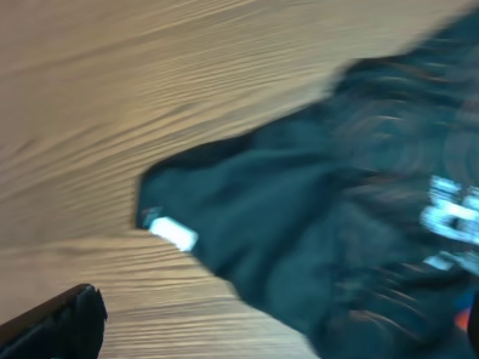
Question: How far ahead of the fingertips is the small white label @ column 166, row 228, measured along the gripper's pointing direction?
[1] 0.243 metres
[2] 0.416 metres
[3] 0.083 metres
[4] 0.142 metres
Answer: [1]

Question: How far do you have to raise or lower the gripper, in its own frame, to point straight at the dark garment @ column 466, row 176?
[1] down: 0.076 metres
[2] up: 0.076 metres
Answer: [1]

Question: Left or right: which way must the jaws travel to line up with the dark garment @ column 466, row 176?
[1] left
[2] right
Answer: [2]

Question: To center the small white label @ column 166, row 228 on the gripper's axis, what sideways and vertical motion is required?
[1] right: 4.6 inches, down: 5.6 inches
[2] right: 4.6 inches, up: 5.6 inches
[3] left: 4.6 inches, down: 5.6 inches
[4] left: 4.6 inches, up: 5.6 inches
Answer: [3]

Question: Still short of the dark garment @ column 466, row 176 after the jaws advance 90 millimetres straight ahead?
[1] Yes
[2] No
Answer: [1]

